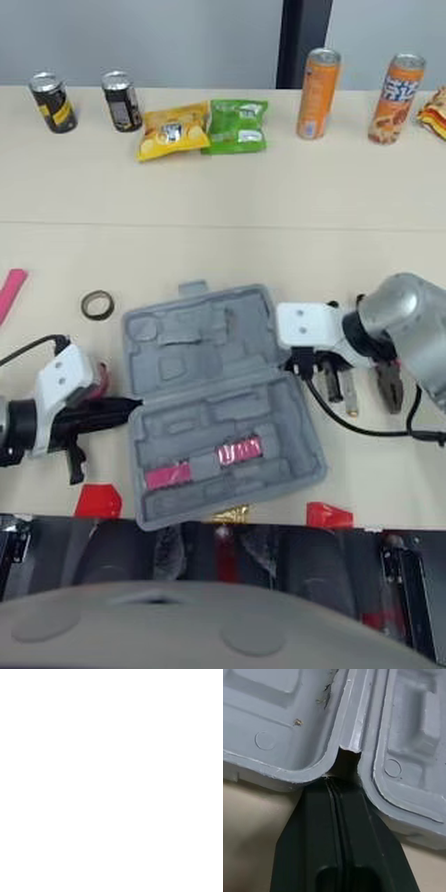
<question>how far away is point (338, 802) from the camera in this shot</question>
<answer>roughly 7.5 cm</answer>
<question>Which object, point (245, 720) or point (438, 689), has more distance to the camera?</question>
<answer>point (438, 689)</answer>
<question>how far apart point (338, 802) and point (393, 813)</question>
<answer>roughly 1.7 cm</answer>
<question>Camera-to-point (274, 781) range?</question>
<answer>roughly 7.9 cm</answer>
<question>For this image, determine the depth of point (393, 813).</question>
<answer>roughly 7.9 cm</answer>
<question>How much distance separates the camera from point (321, 709)?</question>
<answer>roughly 10.2 cm</answer>
